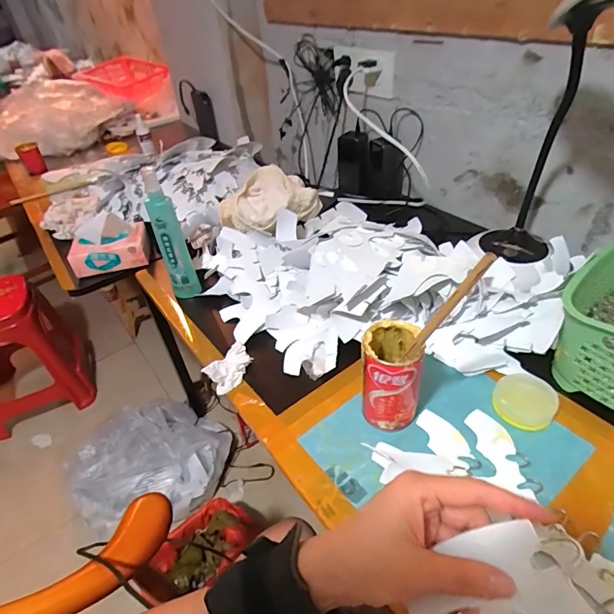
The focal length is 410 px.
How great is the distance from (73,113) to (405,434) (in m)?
1.213

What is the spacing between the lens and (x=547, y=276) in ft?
2.045

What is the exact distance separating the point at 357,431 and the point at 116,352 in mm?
1372

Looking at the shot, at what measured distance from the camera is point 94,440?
111.1 cm

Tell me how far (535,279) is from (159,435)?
1009mm

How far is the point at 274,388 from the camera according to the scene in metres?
0.556

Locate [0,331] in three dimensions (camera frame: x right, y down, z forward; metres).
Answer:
(-0.842, 0.069, 1.125)

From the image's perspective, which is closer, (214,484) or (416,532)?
(416,532)

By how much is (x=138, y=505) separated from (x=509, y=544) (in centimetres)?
46.9

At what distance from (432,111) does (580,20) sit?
375 mm

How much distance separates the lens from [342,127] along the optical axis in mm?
902

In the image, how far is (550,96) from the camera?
58.2 cm

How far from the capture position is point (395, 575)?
24.0cm

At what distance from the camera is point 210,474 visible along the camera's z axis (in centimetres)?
117.1

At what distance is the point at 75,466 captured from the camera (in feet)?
3.484

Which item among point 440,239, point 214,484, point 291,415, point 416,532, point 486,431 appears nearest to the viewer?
point 416,532

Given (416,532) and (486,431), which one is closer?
(416,532)

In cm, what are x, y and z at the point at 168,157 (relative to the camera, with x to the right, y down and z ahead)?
(-28.6, -30.9, 84.7)

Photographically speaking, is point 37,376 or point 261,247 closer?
point 261,247

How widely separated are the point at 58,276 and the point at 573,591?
2.605ft

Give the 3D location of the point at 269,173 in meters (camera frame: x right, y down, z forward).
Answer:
(-0.074, -0.270, 0.823)

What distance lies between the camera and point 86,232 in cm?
75.1

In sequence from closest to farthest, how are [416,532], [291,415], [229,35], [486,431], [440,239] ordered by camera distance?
1. [416,532]
2. [486,431]
3. [291,415]
4. [440,239]
5. [229,35]
